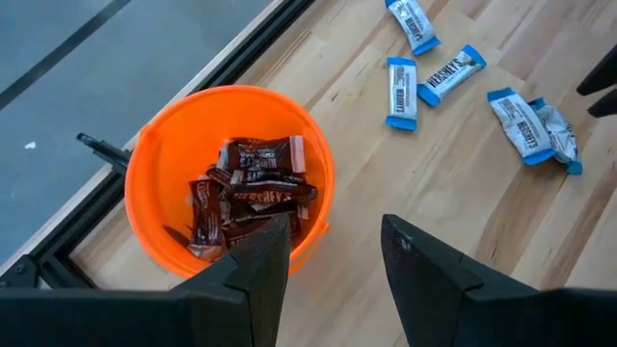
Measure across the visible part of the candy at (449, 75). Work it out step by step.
Physical size: about 2.9 cm
Edge pixels: (442, 66), (458, 85)
Apparent size = sqrt((458 - 442)^2 + (85 - 66)^2) = 25 px
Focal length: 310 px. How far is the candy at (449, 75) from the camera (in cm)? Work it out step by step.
Distance from the camera = focal length * physical size / apparent size = 310 * 2.9 / 25 = 36.0 cm
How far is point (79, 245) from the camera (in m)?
0.32
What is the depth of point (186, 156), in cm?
27.5
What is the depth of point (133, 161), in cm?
22.6
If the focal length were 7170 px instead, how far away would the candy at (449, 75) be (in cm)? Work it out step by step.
Distance from the camera = focal length * physical size / apparent size = 7170 * 2.9 / 25 = 831.7 cm
